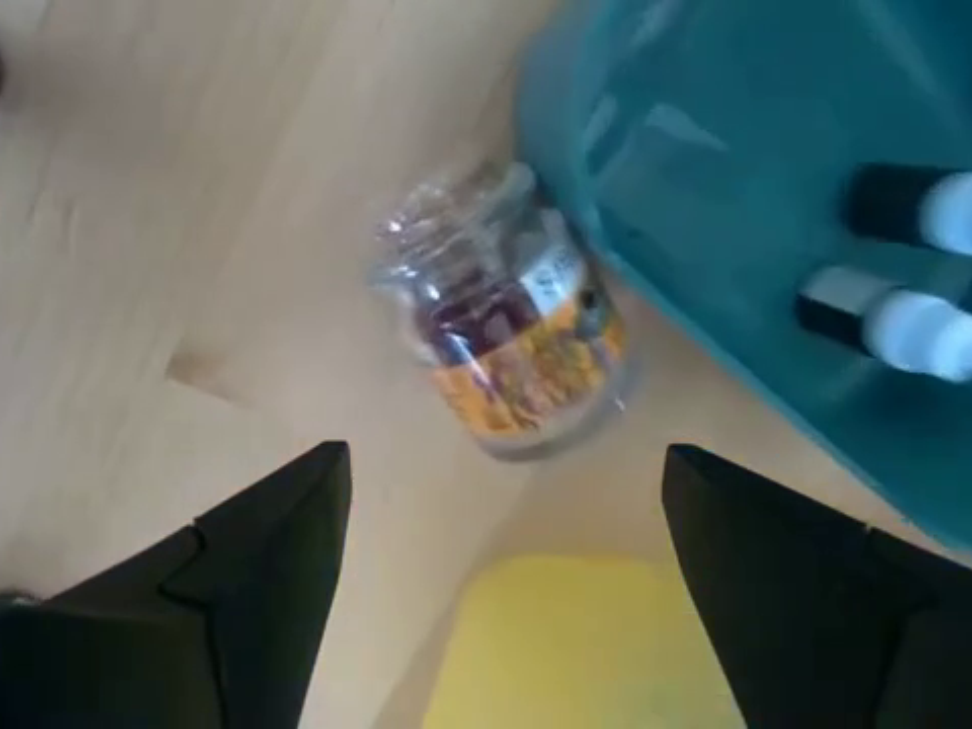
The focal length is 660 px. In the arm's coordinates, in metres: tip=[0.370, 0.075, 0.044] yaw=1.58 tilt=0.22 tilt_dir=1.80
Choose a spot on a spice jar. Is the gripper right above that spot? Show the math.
Spice jar: pixel (511, 322)
Where the gripper would land: (485, 423)
Gap right in the picture ≈ 0.003 m
Gap up in the picture ≈ 0.021 m
Picture right, in the arm's axes = (cos(yaw), sin(yaw)) = (cos(1.58), sin(1.58)) = (-0.009, 1.000)
Picture up, in the arm's axes = (-sin(yaw), cos(yaw)) = (-1.000, -0.009)
Move = gap right · picture right + gap up · picture up = 0.003 · (-0.009, 1.000) + 0.021 · (-1.000, -0.009) = (-0.021, 0.003) m
Target = tip + move = (0.370, 0.075) + (-0.021, 0.003) = (0.349, 0.078) m
Distance to move = √((-0.021)² + 0.003²) = 0.021 m
Lined up (within 0.02 m)? 0.021 ≥ 0.02, so no
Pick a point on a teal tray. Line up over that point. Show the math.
Teal tray: pixel (709, 108)
Where the gripper would land: (485, 423)
Gap right in the picture ≈ 0.062 m
Gap up in the picture ≈ 0.060 m
Picture right, in the arm's axes = (cos(yaw), sin(yaw)) = (cos(1.58), sin(1.58)) = (-0.009, 1.000)
Picture up, in the arm's axes = (-sin(yaw), cos(yaw)) = (-1.000, -0.009)
Move = gap right · picture right + gap up · picture up = 0.062 · (-0.009, 1.000) + 0.060 · (-1.000, -0.009) = (-0.061, 0.061) m
Target = tip + move = (0.370, 0.075) + (-0.061, 0.061) = (0.309, 0.136) m
Distance to move = √((-0.061)² + 0.061²) = 0.086 m
Lined up already (within 0.02 m)? 0.086 ≥ 0.02, so no
